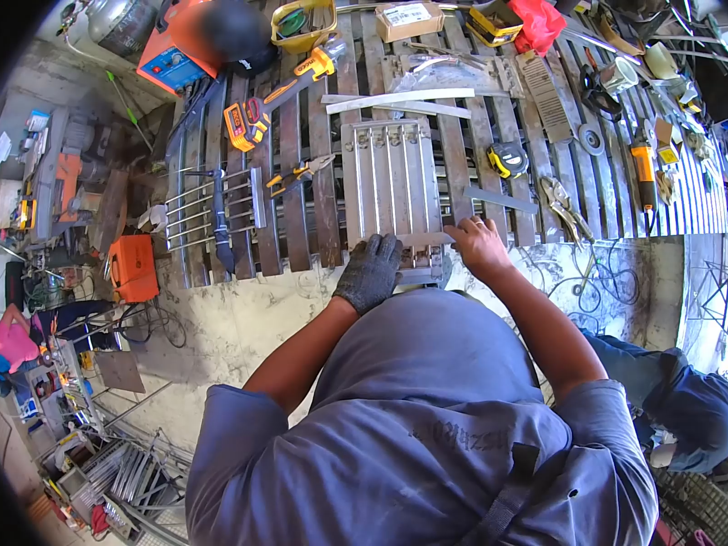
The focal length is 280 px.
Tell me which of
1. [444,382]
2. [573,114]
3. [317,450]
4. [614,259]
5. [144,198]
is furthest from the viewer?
[144,198]

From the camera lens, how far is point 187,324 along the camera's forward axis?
1691mm

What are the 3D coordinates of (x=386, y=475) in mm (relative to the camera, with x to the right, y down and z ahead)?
(14, 161, 180)

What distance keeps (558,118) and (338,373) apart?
2.528 ft

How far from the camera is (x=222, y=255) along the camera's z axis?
618 mm

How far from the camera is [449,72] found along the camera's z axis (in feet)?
1.778

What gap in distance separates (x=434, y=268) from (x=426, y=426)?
1.337 ft

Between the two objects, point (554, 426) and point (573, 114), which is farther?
point (573, 114)

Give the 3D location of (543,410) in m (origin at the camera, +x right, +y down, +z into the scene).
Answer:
(0.187, 0.146, 0.226)

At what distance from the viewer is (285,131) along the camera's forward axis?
60.2 cm

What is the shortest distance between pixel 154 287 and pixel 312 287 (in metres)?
1.189

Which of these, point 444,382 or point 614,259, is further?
point 614,259

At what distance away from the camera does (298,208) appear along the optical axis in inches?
24.54

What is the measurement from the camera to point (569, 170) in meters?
0.546

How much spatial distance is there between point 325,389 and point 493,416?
23.8cm

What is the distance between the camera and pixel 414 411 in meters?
0.256

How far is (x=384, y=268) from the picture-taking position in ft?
1.683

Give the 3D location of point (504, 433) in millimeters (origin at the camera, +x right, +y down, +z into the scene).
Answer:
(125, 147, 201)

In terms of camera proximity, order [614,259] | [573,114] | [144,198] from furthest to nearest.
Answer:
[144,198], [614,259], [573,114]

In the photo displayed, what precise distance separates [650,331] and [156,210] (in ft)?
11.790

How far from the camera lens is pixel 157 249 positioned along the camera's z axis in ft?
5.852

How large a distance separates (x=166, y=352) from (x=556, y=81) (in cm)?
273.0

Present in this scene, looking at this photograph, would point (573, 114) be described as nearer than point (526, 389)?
No
